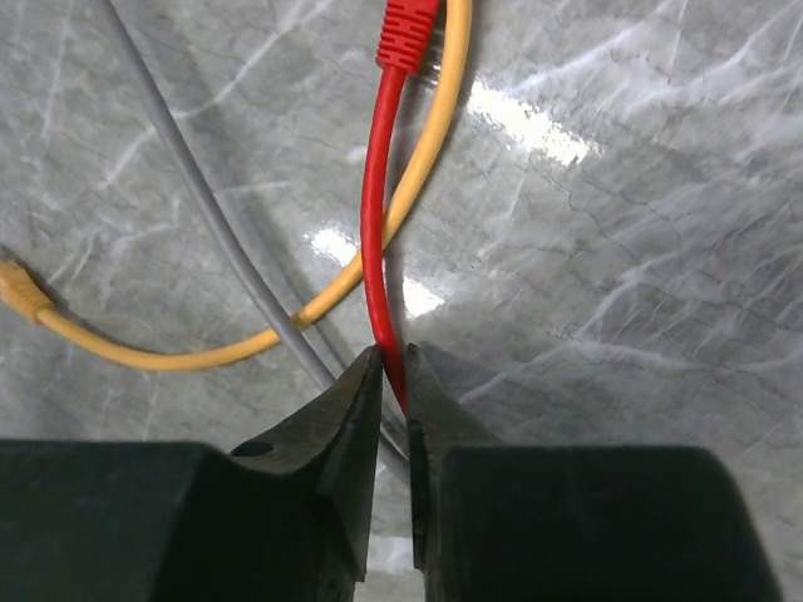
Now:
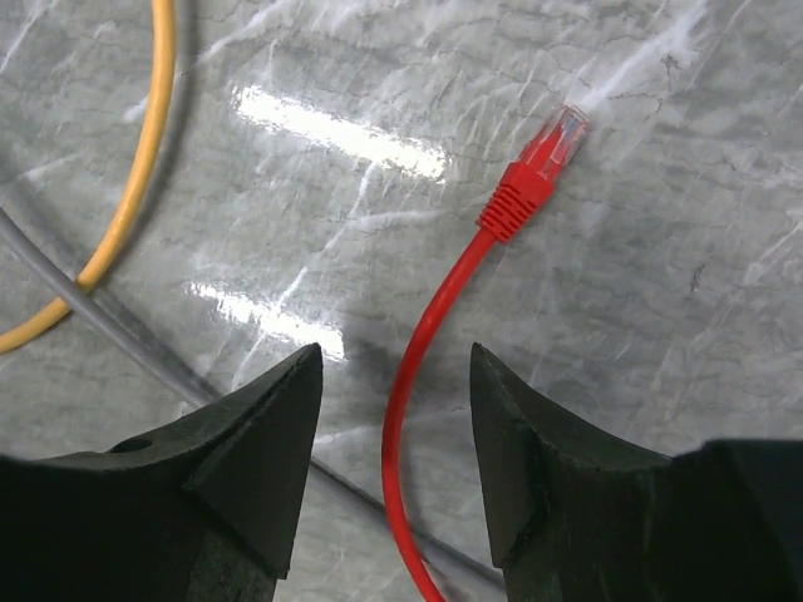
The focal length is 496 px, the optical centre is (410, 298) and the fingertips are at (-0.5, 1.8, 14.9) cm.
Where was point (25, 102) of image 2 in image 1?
[252, 116]
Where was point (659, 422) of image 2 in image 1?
out of view
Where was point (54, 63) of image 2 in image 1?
[291, 82]
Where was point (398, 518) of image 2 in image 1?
out of view
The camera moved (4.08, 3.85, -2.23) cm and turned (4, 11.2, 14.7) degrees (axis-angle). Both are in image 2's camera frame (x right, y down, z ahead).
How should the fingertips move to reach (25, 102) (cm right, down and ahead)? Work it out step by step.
In image 1: (252, 116)
Lens distortion: small
Without the rotation = (252, 116) rotated by (-4, -11.2, -14.7) degrees = (101, 201)
Disparity in y = 201 - 102 = 99 px
Pixels from centre = 201 - 298 = -97 px
Depth = (focal length · move down - pixels from centre · move ahead) / disparity = (496 · 3.85 - (-97) · (-2.23)) / 99 = (1909.6 - 216.31) / 99 = 1693.29 / 99 = 17.1 cm
Right of the camera ≈ -13.5 cm
Down from the camera ≈ -6.9 cm
Offset = (right, down, depth) - fingertips = (-13.5, -6.9, 17.1) - (-0.5, 1.8, 14.9) = (-13.0, -8.7, 2.2) cm
Between the fingers? no
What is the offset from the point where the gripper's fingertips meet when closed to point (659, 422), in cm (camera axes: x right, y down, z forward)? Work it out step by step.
In image 1: out of view, so can't triangulate
Estimated depth ≈ 16.5 cm
Right of the camera = (x - centre x) · depth / focal length = (659 - 410) · 16.5 / 496 = 8.3 cm
Down from the camera = (y - centre y) · depth / focal length = (422 - 298) · 16.5 / 496 = 4.1 cm
Offset = (right, down, depth) - fingertips = (8.3, 4.1, 16.5) - (-0.5, 1.8, 14.9) = (8.8, 2.3, 1.6) cm
Between the fingers? no
